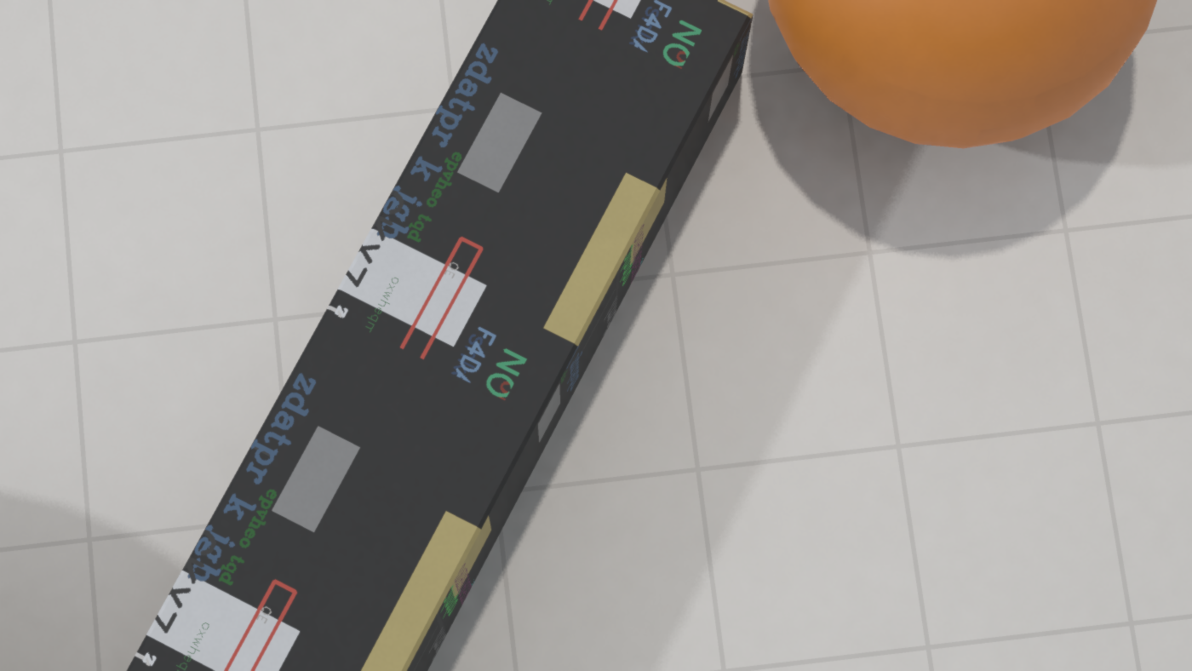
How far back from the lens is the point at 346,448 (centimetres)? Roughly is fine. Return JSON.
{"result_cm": 50}
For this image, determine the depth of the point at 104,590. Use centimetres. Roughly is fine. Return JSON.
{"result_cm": 53}
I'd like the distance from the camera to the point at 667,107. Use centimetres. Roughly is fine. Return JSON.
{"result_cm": 52}
